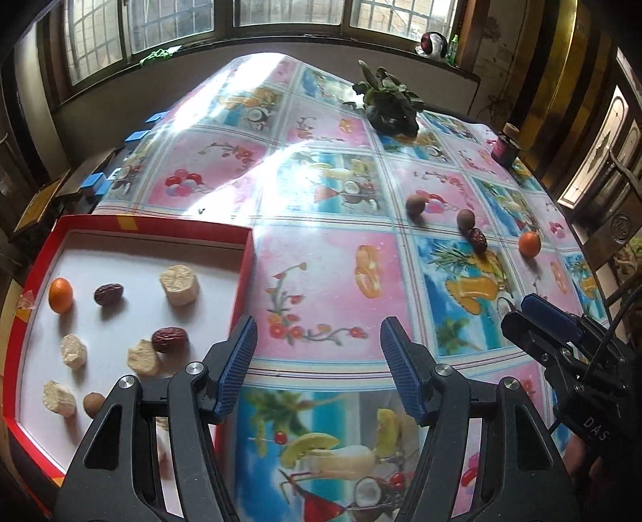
I'd like to know the distance between point column 236, row 63 and point column 491, row 111. Use metres.
about 1.457 m
What's the depth to point column 491, row 111 (metres)?
about 1.005 m
Checking: how far is point column 171, row 177 from my camera right now (metres)?
about 0.249 m
0.1 m: is point column 376, row 189 farther than that from the camera?
yes
Distance, point column 171, row 177 to point column 376, row 189 (metres)?
about 0.248 m
Depth order question: does point column 236, row 63 come after point column 339, row 340 going away from the camera?
yes
How far does the camera sit from point column 344, row 154 (metres)?
about 0.318 m
How far from the camera would you say point column 357, row 337 is (metres)?
about 0.178 m
